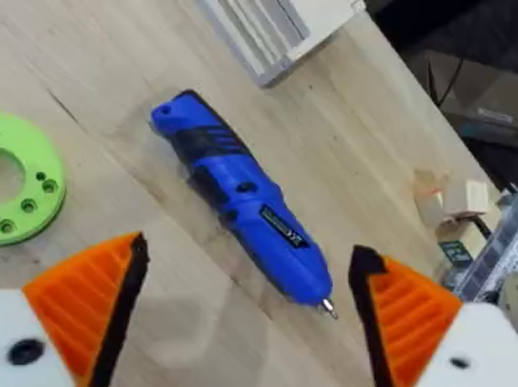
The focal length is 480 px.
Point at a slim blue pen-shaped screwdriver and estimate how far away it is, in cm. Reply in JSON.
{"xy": [240, 206], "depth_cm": 36.7}
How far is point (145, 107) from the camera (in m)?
0.38
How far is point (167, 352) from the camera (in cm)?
36.4
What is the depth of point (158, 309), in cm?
36.5
